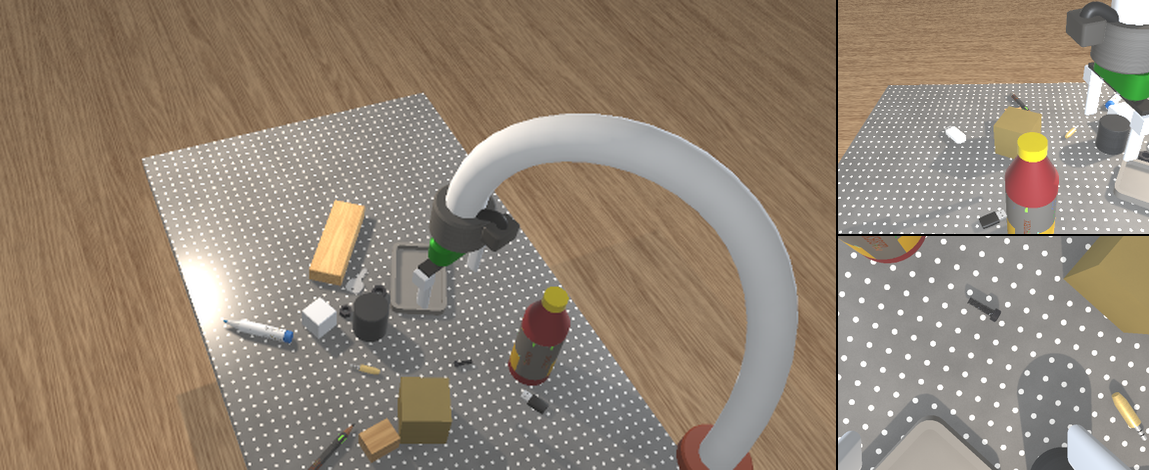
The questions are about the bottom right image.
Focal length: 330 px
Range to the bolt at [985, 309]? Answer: Depth: 228 mm.
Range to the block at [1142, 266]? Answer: Depth: 183 mm.
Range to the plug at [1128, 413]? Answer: Depth: 245 mm.
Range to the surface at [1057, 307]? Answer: Depth: 241 mm.
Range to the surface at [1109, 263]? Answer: Depth: 181 mm.
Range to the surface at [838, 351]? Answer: Depth: 226 mm.
